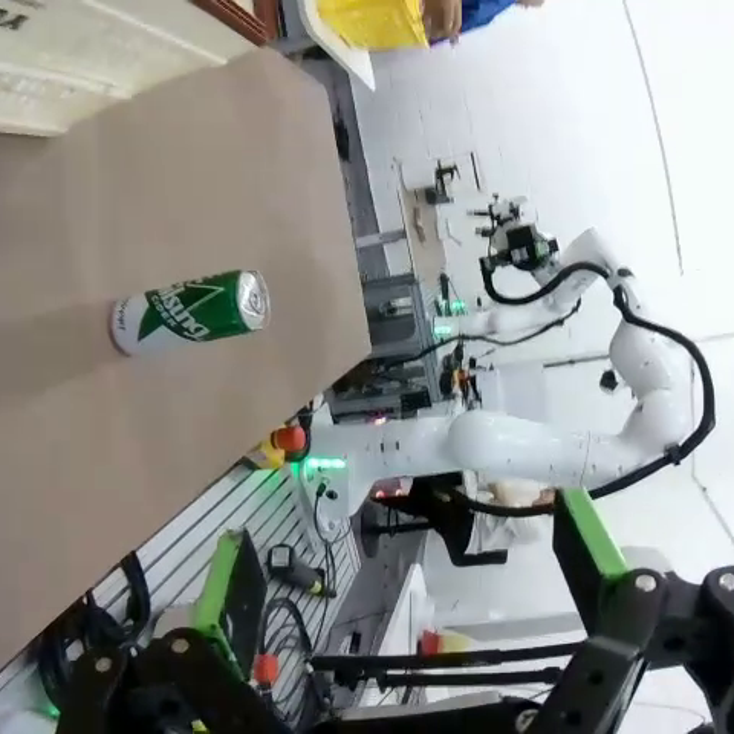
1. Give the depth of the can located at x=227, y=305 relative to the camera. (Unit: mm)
402 mm
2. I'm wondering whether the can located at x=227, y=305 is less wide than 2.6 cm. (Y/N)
N
